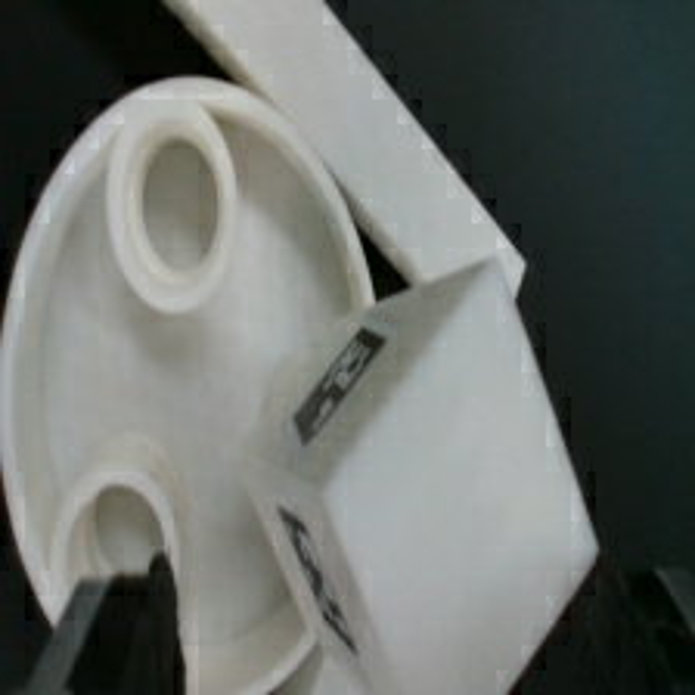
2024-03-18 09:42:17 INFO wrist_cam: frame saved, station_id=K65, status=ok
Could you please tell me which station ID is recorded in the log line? The station ID recorded in the log line is K65.
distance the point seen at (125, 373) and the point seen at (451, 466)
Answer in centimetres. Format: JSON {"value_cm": 11.2}
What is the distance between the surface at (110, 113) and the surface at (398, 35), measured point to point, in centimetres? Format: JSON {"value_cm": 9.2}
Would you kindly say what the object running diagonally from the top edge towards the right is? It is a long, straight white bar with flat faces.
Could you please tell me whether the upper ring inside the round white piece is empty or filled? It is empty.
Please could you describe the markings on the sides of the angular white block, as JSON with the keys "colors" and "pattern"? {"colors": ["black", "white"], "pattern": "blocky printed tag"}
